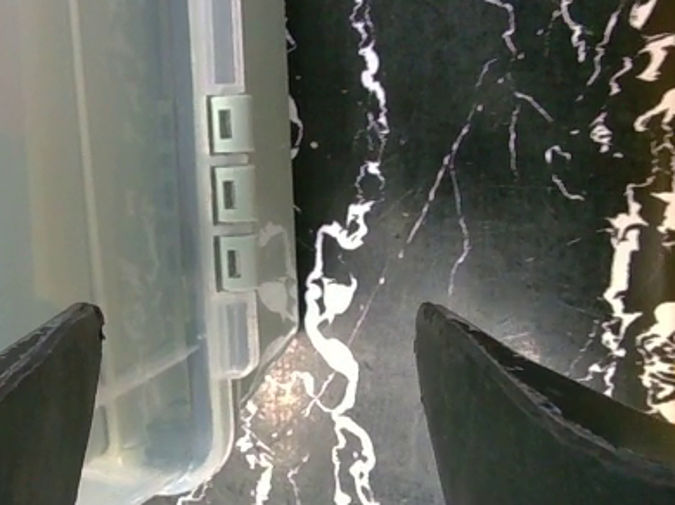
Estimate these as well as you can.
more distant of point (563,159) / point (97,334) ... point (563,159)
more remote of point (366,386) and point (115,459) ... point (366,386)
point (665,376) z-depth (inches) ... 10.8
